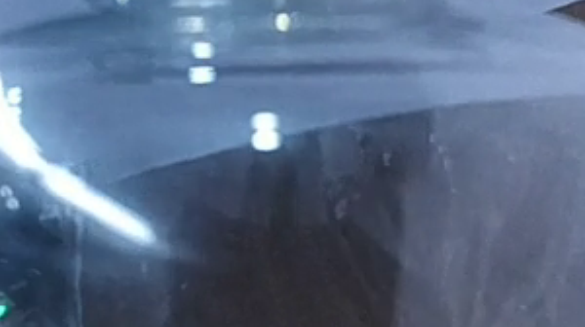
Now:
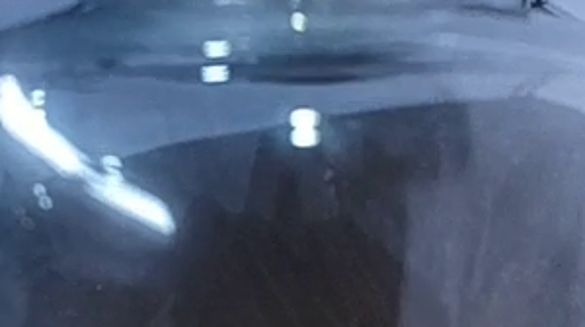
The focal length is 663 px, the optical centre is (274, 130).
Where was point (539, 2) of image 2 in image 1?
out of view
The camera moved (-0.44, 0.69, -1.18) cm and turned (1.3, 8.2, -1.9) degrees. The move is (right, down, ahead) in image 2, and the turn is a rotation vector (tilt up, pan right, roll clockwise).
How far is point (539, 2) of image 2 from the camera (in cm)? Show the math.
Match in image 1: out of view, so can't triangulate
Depth ≈ 84.0 cm
